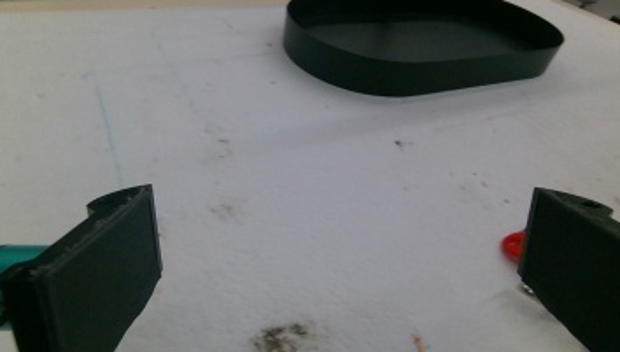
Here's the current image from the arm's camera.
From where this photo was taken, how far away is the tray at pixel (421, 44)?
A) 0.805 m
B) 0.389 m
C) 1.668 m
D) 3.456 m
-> B
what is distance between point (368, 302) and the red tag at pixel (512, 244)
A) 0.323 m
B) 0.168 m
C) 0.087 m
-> C
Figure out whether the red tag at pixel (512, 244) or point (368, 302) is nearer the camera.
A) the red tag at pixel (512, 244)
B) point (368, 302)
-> B
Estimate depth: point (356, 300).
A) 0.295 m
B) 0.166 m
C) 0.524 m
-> B
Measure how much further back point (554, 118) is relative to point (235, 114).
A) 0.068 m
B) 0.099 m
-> A
